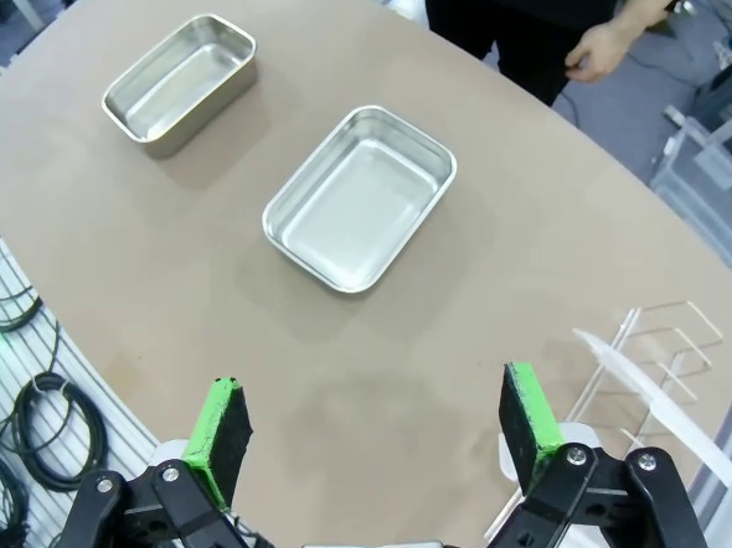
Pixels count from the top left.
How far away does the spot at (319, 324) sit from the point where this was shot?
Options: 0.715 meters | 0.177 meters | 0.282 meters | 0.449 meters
0.449 meters
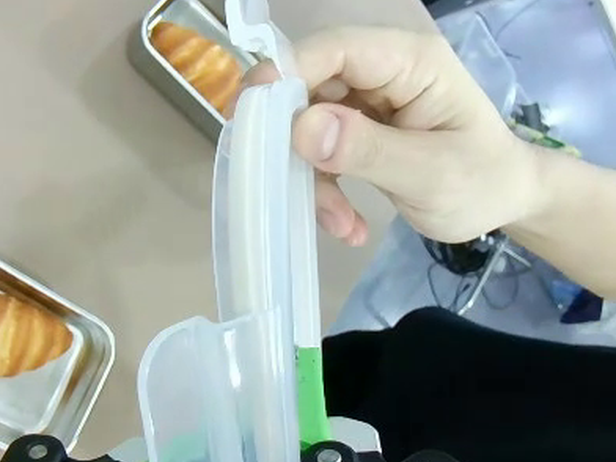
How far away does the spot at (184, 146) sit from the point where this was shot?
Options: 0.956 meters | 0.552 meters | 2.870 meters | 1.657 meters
0.552 meters
